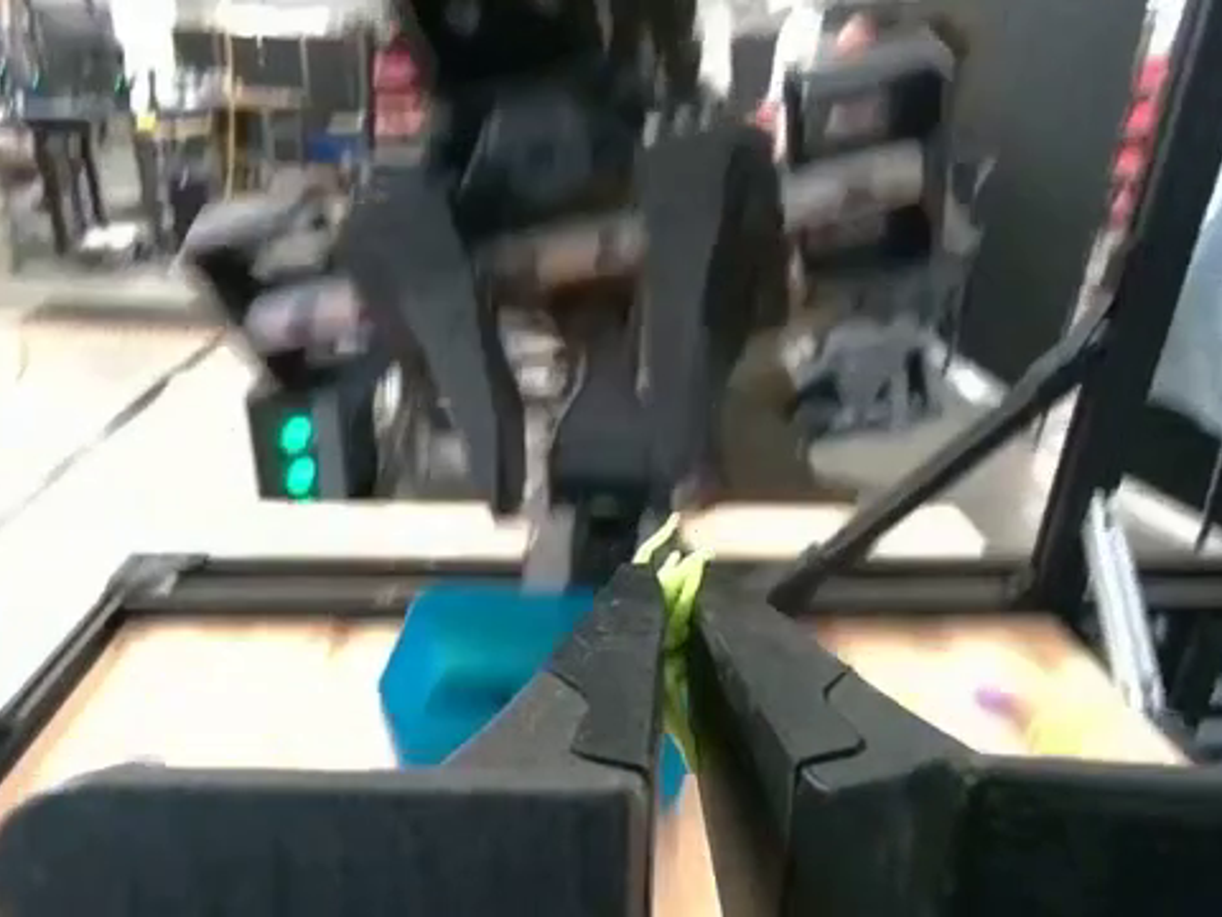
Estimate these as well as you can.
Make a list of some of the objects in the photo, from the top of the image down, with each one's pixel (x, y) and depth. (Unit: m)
1. blue plastic container: [462, 653], 0.556 m
2. pink object: [999, 701], 0.569 m
3. yellow object: [1057, 729], 0.546 m

